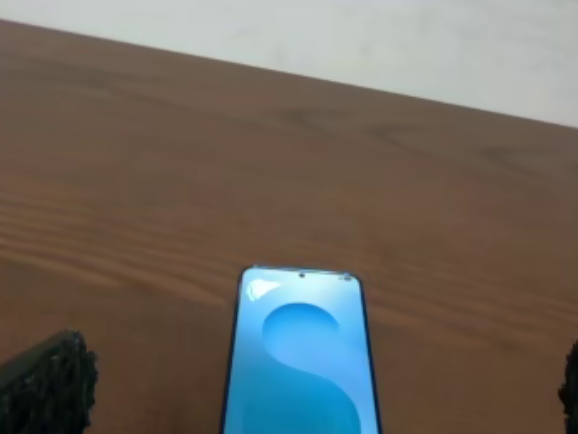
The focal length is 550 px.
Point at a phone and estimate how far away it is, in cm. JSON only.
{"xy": [302, 406], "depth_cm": 26.7}
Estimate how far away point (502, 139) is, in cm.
57.7
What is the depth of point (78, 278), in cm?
32.1
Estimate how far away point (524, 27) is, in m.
0.584
